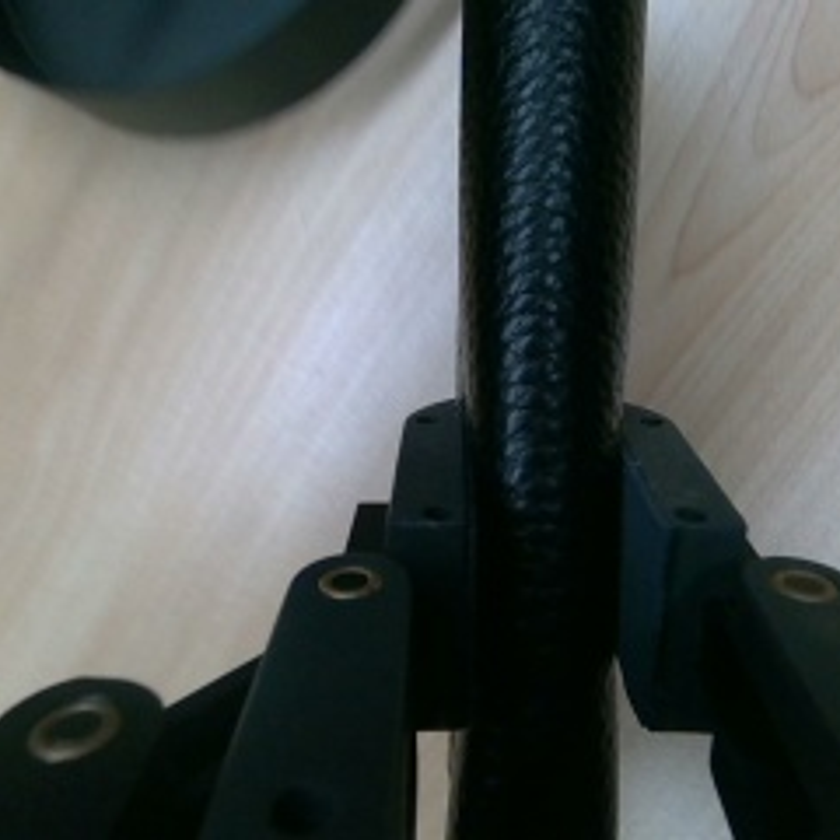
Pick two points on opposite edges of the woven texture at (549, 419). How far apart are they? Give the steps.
Actual span ≈ 1.8 cm
Edges: (467, 419), (617, 420)
Span in the image = √((617 − 467)² + (420 − 419)²) = 150 px
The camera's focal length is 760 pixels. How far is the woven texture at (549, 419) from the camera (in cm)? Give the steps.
Depth = focal length × actual span / span in the image = 760 × 1.8 / 150 = 9.1 cm
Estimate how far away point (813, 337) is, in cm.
16.6
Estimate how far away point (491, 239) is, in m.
0.09
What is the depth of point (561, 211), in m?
0.09
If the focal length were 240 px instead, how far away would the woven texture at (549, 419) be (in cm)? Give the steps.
Depth = focal length × actual span / span in the image = 240 × 1.8 / 150 = 2.9 cm
